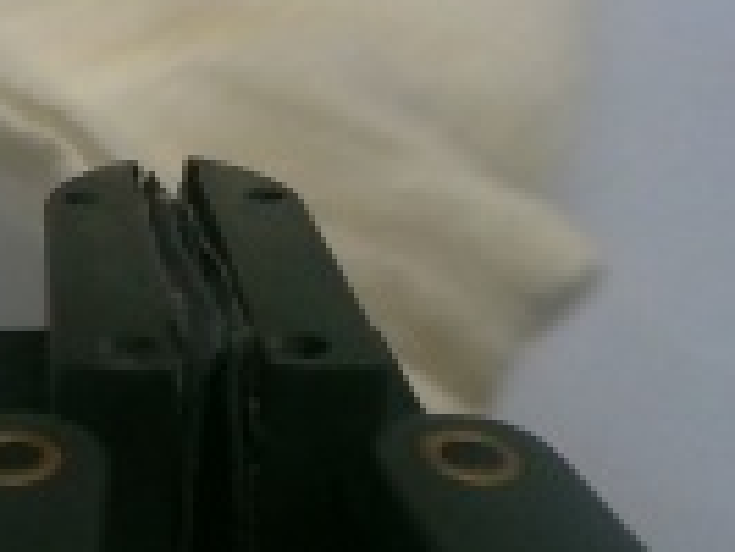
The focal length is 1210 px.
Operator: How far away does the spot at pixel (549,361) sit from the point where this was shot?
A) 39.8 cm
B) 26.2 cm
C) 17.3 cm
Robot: C)
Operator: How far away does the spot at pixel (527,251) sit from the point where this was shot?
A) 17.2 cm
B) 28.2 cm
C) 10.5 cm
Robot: A)
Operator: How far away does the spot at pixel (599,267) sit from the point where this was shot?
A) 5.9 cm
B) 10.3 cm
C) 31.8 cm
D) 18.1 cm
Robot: D)
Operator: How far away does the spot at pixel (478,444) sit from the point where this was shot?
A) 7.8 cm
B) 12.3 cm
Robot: A)
